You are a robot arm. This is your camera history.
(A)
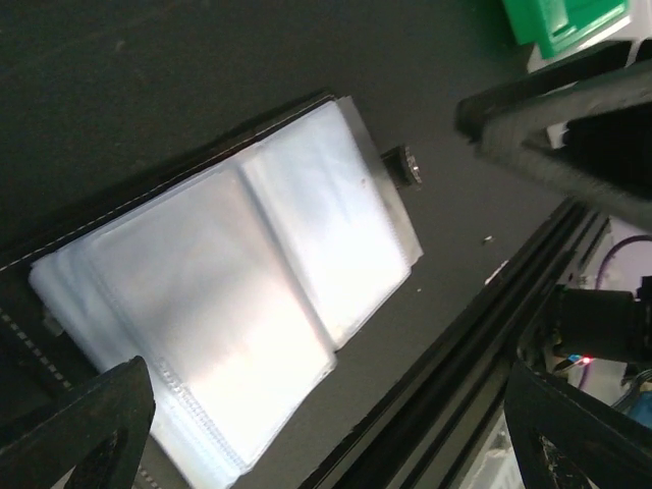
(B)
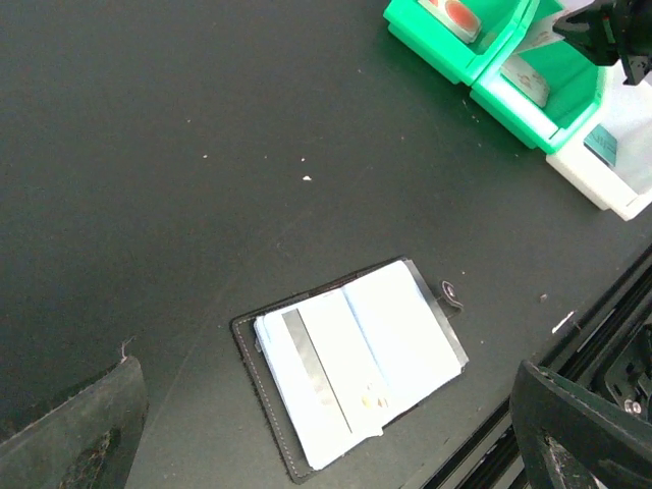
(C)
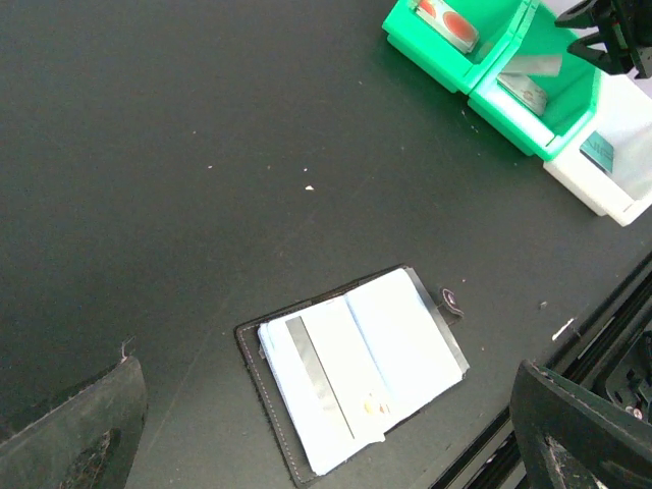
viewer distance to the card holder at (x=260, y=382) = 248 millimeters
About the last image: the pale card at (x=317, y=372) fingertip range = 167 millimeters
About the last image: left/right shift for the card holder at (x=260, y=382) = 44 millimeters to the left
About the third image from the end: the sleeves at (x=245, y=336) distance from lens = 141 millimeters
